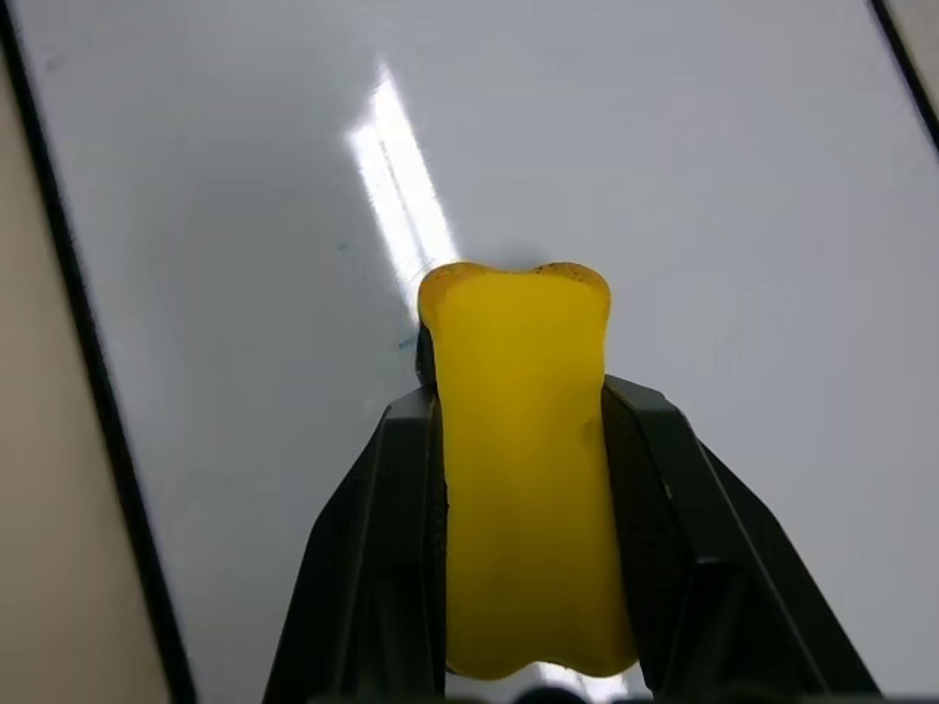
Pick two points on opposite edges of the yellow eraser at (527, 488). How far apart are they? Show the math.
Actual size ≈ 5.9 cm
Endpoints: (512, 271), (540, 660)
Apparent size = √((540 - 512)² + (660 - 271)²) = 390 px
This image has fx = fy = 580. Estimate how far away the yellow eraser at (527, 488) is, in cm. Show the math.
Depth = focal length × actual size / apparent size = 580 × 5.9 / 390 = 8.8 cm
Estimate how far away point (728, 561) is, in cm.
6.1
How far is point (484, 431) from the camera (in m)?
0.088
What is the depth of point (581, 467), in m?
0.086
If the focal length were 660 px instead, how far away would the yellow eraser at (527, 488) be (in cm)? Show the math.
Depth = focal length × actual size / apparent size = 660 × 5.9 / 390 = 10.0 cm
